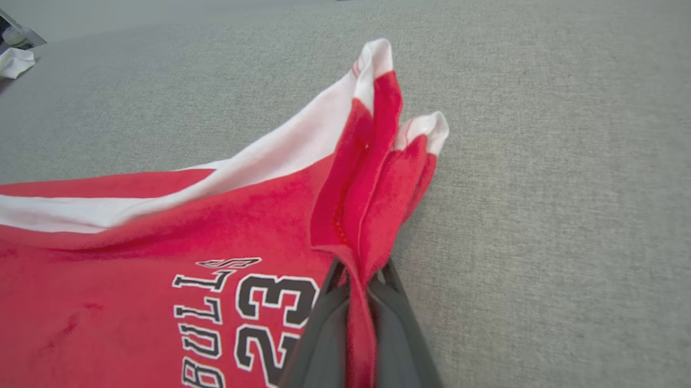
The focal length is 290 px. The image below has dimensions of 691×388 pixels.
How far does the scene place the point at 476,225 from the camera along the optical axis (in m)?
0.133

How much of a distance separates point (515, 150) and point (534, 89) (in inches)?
1.87

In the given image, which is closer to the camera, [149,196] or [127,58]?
[149,196]

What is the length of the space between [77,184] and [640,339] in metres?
0.316

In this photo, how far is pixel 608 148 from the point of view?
140mm

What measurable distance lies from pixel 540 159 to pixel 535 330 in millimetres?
84

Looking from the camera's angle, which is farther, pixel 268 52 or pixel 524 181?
pixel 268 52

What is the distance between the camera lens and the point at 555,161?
14.2cm

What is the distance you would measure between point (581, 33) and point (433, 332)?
0.695ft

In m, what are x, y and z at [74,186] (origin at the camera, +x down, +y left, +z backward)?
(-0.005, 0.181, -0.197)

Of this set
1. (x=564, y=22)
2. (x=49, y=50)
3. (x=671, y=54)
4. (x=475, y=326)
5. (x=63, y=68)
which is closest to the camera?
(x=475, y=326)

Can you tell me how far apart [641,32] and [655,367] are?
0.661 feet

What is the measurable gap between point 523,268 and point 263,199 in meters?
0.122

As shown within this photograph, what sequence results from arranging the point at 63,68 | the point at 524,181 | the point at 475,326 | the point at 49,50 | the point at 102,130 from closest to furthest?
the point at 475,326, the point at 524,181, the point at 102,130, the point at 63,68, the point at 49,50

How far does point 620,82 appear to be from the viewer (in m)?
0.159

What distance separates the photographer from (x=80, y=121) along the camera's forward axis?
0.253m

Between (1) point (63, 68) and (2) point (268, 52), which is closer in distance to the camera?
(2) point (268, 52)

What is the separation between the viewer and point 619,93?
0.156 metres

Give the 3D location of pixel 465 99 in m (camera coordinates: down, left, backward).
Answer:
(-0.055, -0.070, -0.174)

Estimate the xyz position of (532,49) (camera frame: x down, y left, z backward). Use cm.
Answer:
(-9.2, -11.9, -18.6)

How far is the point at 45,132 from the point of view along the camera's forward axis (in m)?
0.261

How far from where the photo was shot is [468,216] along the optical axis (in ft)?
0.447

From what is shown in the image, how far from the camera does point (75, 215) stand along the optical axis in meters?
0.168
